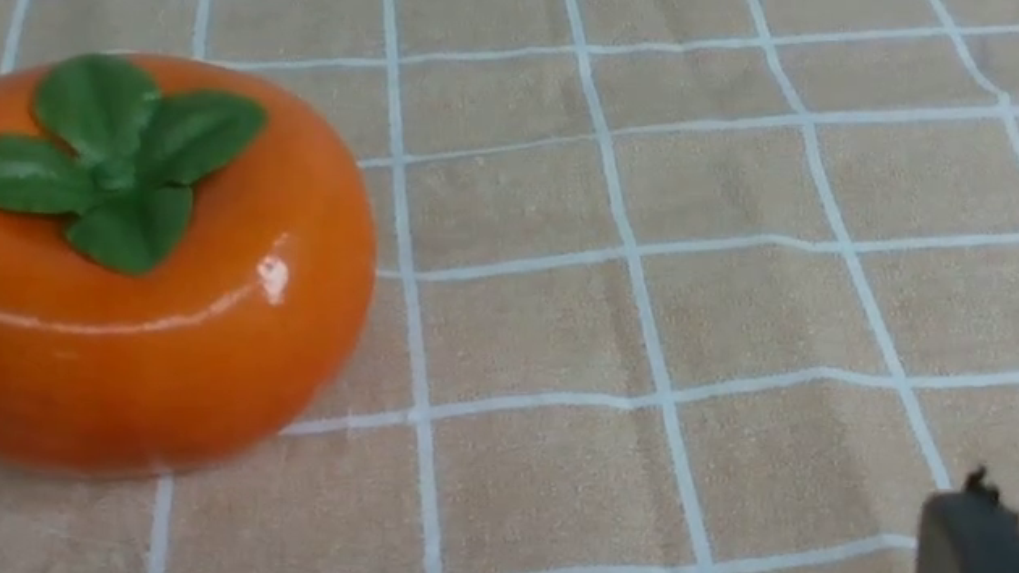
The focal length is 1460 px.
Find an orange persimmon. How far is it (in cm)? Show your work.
Position in the image: (120, 227)
Endpoints: (116, 57), (116, 475)
Span in pixels = 475 - 57 = 418 px
Actual span ≈ 7.4 cm
Distance from the camera = focal length * actual span / span in pixels = 1460 * 7.4 / 418 = 25.8 cm
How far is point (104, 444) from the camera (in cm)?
23.8
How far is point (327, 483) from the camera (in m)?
0.27
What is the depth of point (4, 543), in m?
0.26
